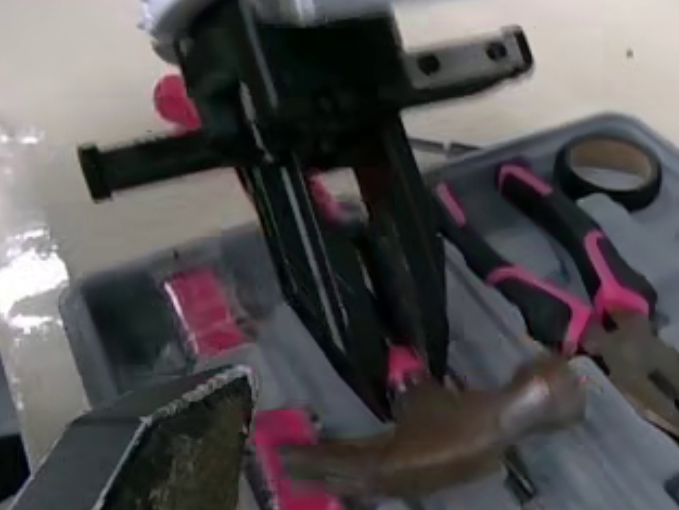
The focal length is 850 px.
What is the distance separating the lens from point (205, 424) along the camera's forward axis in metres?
0.089

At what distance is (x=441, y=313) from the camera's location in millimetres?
214

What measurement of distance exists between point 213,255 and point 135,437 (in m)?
0.243

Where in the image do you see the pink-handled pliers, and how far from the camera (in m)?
(604, 289), 0.283 m

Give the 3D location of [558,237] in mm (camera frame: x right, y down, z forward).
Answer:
(82, -7, 315)

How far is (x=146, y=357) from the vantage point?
11.25 inches

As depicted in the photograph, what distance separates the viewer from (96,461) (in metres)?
0.071

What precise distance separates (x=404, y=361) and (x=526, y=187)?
0.144 meters

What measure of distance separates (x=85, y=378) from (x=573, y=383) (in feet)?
0.501

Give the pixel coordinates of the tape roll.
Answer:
[599, 170]

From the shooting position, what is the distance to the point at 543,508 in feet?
0.731

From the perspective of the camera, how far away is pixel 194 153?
21.8 centimetres

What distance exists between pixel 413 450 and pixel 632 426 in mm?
80

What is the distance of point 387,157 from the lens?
21.5 cm

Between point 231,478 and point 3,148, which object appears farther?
point 3,148

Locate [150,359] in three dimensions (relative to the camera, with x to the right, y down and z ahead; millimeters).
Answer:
(-60, 34, 285)

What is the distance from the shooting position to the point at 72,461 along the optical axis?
72mm

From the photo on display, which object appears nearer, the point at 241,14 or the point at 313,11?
the point at 313,11

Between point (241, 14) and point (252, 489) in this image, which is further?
point (252, 489)
